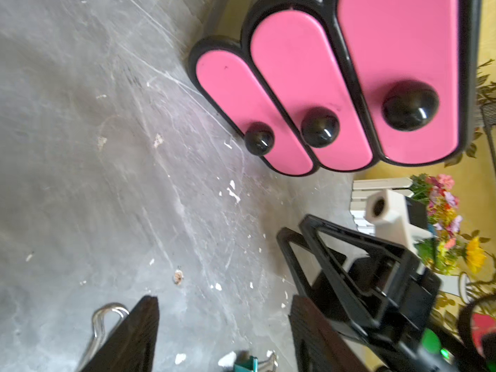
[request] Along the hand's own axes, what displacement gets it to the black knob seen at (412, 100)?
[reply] 4.7 in to the right, 2.4 in up, 3.5 in forward
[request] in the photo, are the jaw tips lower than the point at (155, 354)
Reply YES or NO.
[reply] NO
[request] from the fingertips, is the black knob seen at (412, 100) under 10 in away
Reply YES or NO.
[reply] YES
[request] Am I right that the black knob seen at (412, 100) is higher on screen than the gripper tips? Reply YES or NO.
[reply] YES
